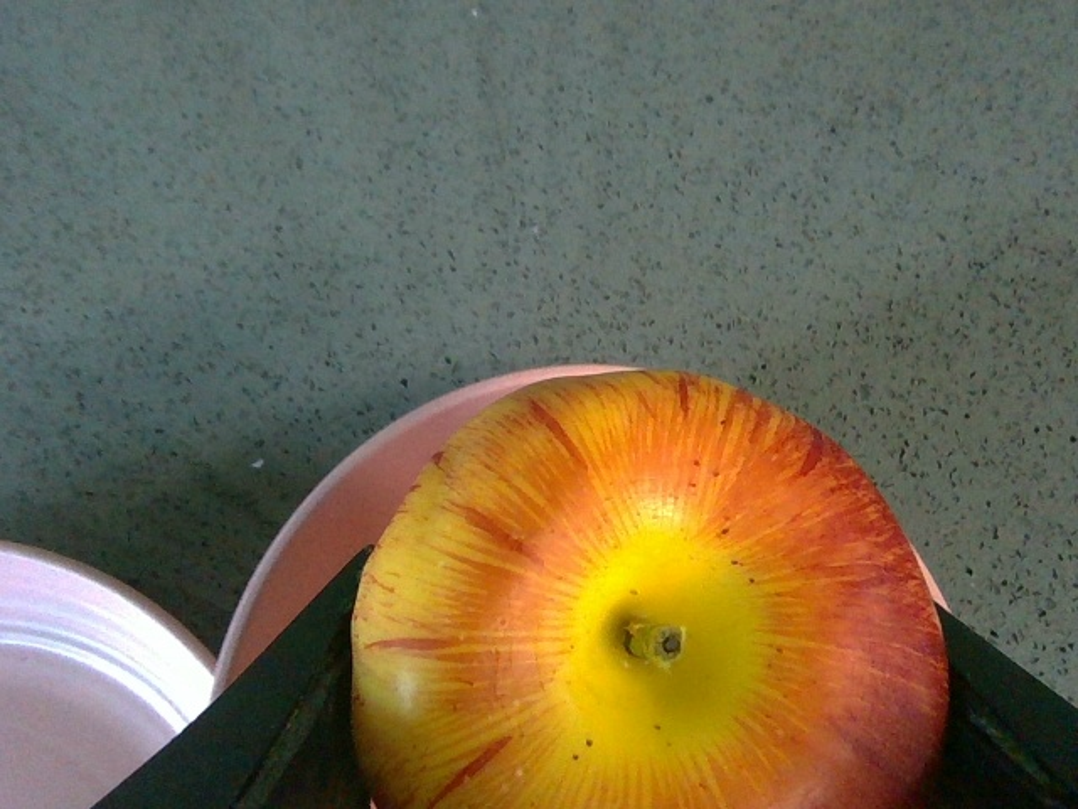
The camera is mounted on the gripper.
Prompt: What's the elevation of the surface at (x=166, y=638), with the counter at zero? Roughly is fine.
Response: 3 centimetres

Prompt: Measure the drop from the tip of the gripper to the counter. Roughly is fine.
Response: 8 centimetres

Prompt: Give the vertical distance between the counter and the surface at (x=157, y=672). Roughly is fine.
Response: 2 centimetres

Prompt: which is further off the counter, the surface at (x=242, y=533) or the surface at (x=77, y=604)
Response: the surface at (x=77, y=604)

